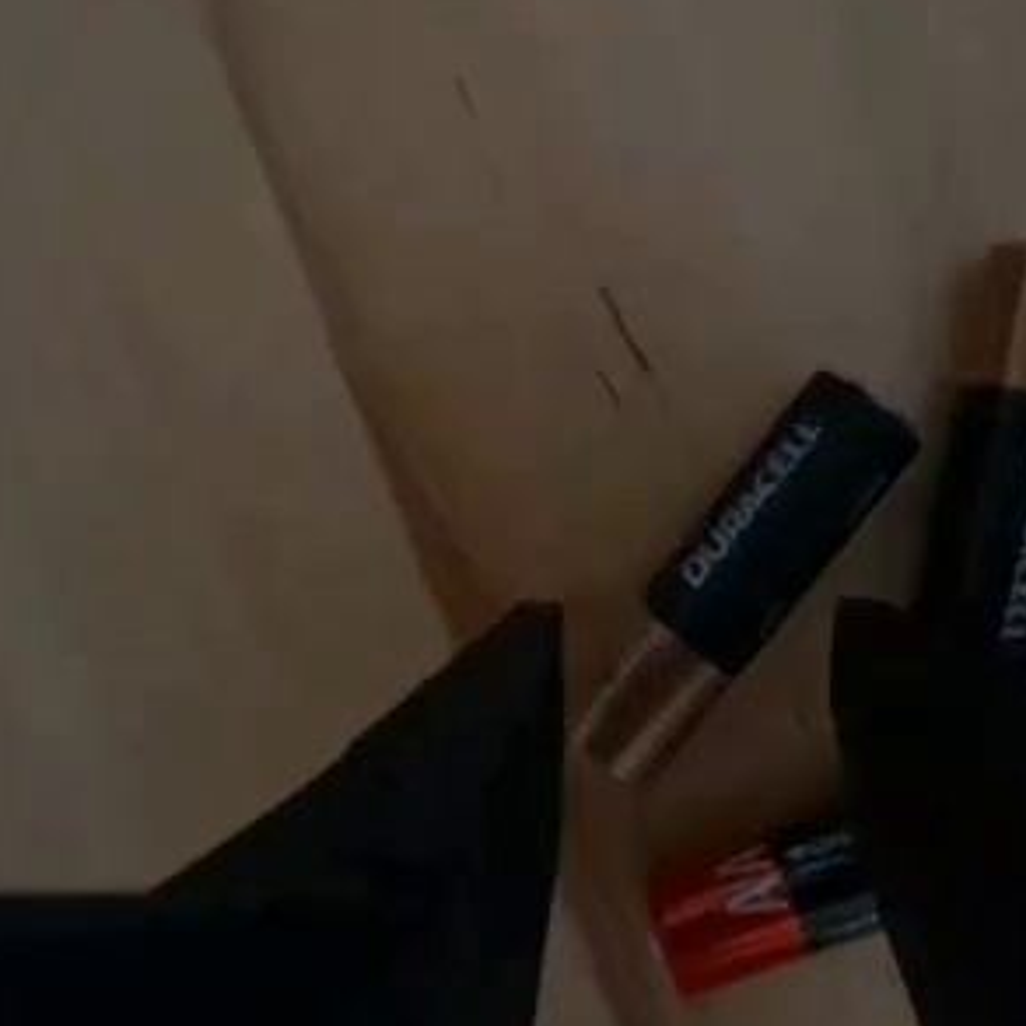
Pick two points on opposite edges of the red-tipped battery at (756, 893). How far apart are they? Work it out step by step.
True span ≈ 1.2 cm
Edges: (741, 851), (782, 963)
Apparent span = √((782 − 741)² + (963 − 851)²) = 119 px
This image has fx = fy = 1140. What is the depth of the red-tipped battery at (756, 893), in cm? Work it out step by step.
Distance = focal length × true span / apparent span = 1140 × 1.2 / 119 = 11.5 cm
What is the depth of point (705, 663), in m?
0.118
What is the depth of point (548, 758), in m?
0.091
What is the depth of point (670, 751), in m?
0.122
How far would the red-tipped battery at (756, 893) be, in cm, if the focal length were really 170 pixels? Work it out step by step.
Distance = focal length × true span / apparent span = 170 × 1.2 / 119 = 1.7 cm
